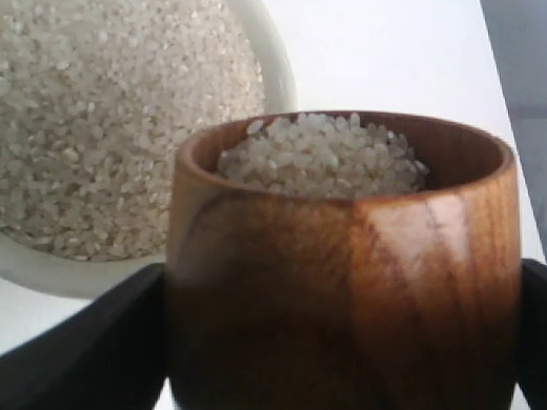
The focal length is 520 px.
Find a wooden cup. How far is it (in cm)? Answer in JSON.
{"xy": [346, 289], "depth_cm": 7.5}
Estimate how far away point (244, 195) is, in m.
0.076
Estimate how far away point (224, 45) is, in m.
0.196
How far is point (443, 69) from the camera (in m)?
0.350
